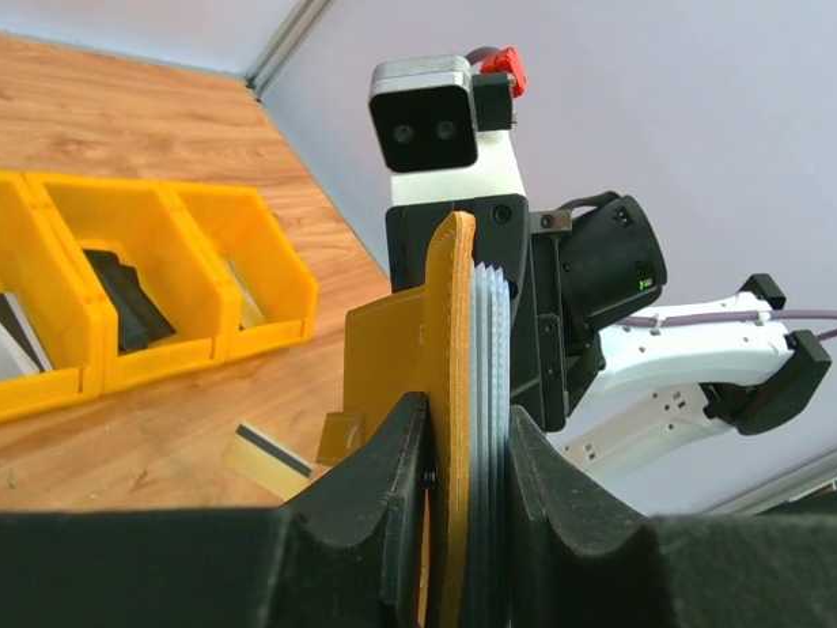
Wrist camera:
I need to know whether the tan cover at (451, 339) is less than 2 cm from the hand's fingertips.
no
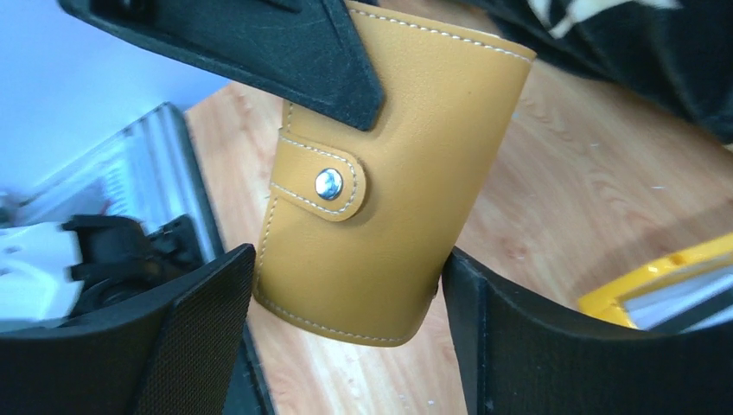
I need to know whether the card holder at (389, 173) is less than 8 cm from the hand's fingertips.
yes
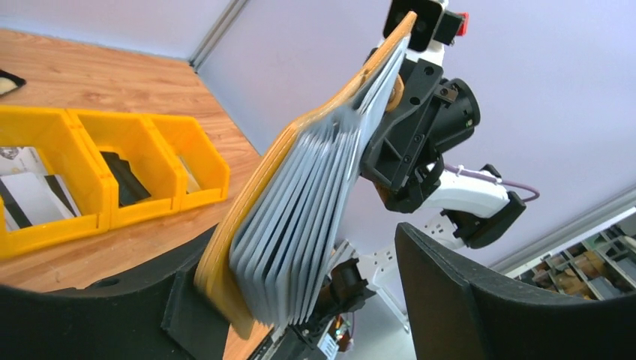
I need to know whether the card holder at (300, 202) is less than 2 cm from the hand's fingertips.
no
